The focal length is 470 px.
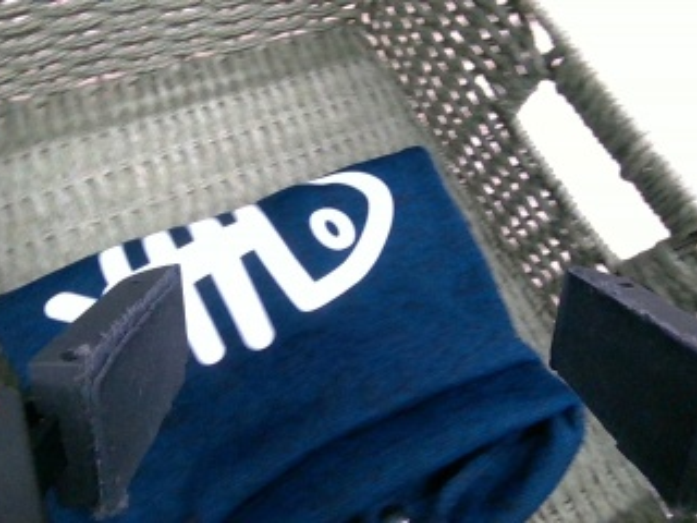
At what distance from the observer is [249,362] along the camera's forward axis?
0.218 meters

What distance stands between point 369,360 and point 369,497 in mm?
58

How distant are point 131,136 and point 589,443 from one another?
299mm

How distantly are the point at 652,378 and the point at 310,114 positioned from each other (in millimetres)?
256

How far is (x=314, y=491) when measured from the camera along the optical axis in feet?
0.630

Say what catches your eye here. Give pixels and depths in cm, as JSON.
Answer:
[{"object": "basket", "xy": [138, 140], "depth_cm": 26.9}]

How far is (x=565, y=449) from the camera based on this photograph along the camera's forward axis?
0.212 m

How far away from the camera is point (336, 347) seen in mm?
224

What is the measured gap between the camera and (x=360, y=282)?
237 mm

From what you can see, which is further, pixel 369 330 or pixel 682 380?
pixel 369 330

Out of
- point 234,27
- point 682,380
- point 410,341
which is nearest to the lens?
point 682,380

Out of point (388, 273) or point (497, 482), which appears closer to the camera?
point (497, 482)

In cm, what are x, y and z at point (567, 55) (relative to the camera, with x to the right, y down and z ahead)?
(8.4, -7.9, 18.4)

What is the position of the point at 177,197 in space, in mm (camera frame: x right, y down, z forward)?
(-95, -36, 260)

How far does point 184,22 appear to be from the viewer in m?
0.271

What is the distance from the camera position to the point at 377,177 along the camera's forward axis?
0.258 m

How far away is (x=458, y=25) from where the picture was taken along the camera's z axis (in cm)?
23.2

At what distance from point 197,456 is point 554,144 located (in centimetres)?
28.4
